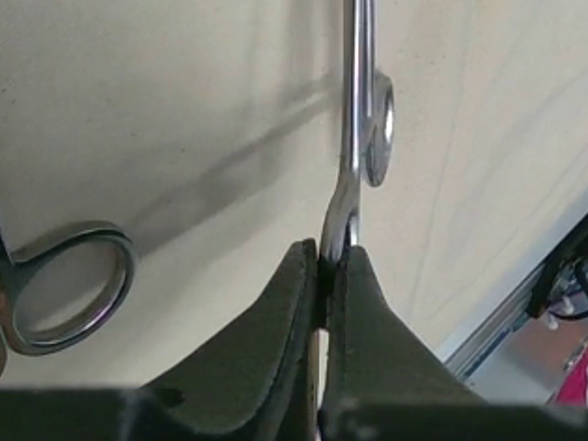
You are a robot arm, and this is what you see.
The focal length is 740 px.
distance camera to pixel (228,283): 17.5 centimeters
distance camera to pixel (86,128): 11.7 centimeters
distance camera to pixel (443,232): 27.1 centimeters
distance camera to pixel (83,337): 14.3 centimeters
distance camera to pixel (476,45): 20.4 centimeters
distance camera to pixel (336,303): 11.0 centimeters
